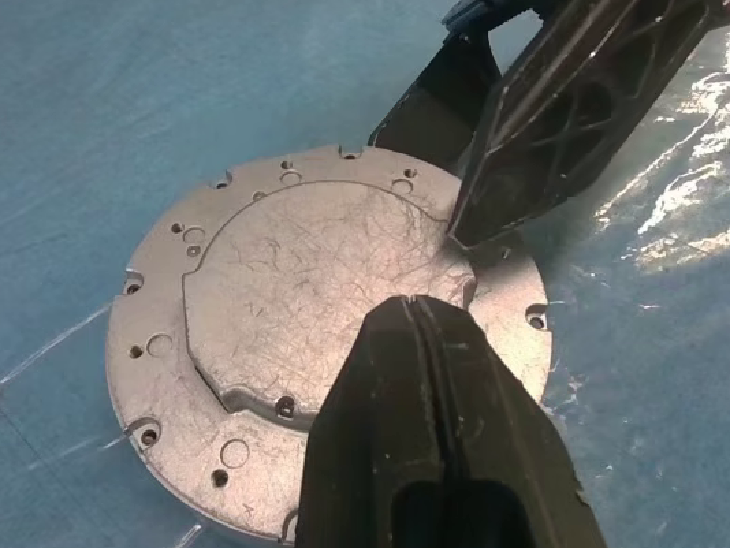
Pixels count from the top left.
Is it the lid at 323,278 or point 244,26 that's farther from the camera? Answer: point 244,26
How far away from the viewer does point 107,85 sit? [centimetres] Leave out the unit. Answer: 21
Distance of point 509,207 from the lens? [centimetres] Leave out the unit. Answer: 11
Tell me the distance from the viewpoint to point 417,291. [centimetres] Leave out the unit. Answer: 12
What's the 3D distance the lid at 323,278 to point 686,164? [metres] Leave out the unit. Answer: 0.16
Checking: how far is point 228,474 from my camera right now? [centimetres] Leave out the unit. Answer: 10
